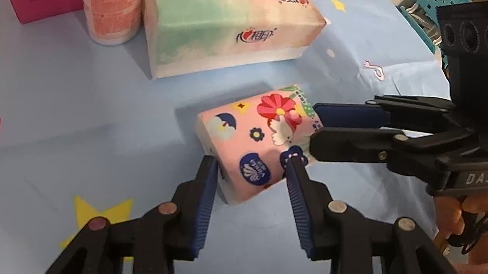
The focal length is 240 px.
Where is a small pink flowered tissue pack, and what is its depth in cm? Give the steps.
Location: (256, 144)
Opposite edges: (247, 98), (279, 181)
Apparent size = sqrt((279 - 247)^2 + (181 - 98)^2) = 89 px
True size ≈ 5.0 cm
Distance from the camera = focal length * true size / apparent size = 240 * 5.0 / 89 = 13.5 cm
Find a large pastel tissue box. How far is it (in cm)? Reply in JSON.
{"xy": [221, 14], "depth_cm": 13.0}
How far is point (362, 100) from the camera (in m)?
0.218
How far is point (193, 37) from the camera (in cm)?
12.8
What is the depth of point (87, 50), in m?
0.142
